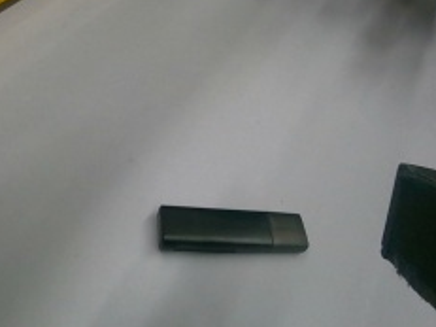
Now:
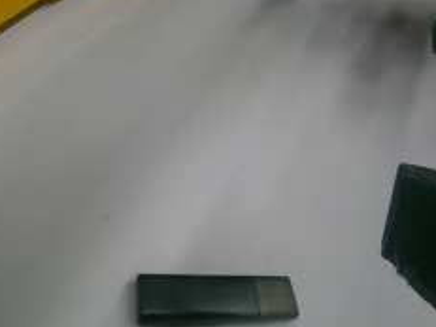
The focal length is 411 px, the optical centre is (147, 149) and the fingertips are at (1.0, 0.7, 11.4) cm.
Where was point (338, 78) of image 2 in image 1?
[348, 48]
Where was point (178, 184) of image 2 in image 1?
[196, 133]
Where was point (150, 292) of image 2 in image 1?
[171, 221]
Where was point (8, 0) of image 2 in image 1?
out of view
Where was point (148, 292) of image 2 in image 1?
[169, 221]
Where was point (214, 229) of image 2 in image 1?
[230, 173]
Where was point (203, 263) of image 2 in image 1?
[220, 199]
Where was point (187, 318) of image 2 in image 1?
[205, 245]
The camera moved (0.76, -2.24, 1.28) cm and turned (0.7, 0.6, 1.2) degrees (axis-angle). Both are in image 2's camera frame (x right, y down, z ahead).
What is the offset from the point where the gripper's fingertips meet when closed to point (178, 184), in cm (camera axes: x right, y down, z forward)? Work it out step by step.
Match in image 1: (196, 133)
Lens distortion: small
Corrected for the turn = (196, 133) rotated by (-0.7, -0.6, -1.2) degrees = (191, 137)
Disparity in y = 137 - 184 = -47 px
Pixels from centre = 137 - 149 = -12 px
Depth = (focal length * move down - pixels from centre * move ahead) / disparity = (411 * (-2.24) - (-12) * 1.28) / (-47) = (-920.64 - (-15.36)) / (-47) = -905.28 / (-47) = 19.3 cm
Right of the camera = (x - centre x) * depth / focal length = (178 - 147) * 19.3 / 411 = 1.5 cm
Down from the camera = (y - centre y) * depth / focal length = (184 - 149) * 19.3 / 411 = 1.6 cm
From the fingertips = (right, down, depth) - fingertips = (1.5, 1.6, 19.3) - (1.0, 0.7, 11.4) = (0.5, 0.9, 7.9) cm
Between the fingers? no
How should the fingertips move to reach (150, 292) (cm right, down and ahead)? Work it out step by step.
Match in image 1: (171, 221)
Lens distortion: small
Corrected for the turn = (171, 221) rotated by (-0.7, -0.6, -1.2) degrees = (168, 226)
Disparity in y = 226 - 292 = -66 px
Pixels from centre = 226 - 149 = 77 px
Depth = (focal length * move down - pixels from centre * move ahead) / disparity = (411 * (-2.24) - 77 * 1.28) / (-66) = (-920.64 - 98.56) / (-66) = -1019.2 / (-66) = 15.4 cm
Right of the camera = (x - centre x) * depth / focal length = (150 - 147) * 15.4 / 411 = 0.1 cm
Down from the camera = (y - centre y) * depth / focal length = (292 - 149) * 15.4 / 411 = 5.4 cm
From the fingertips = (right, down, depth) - fingertips = (0.1, 5.4, 15.4) - (1.0, 0.7, 11.4) = (-0.9, 4.7, 4.0) cm
Between the fingers? no
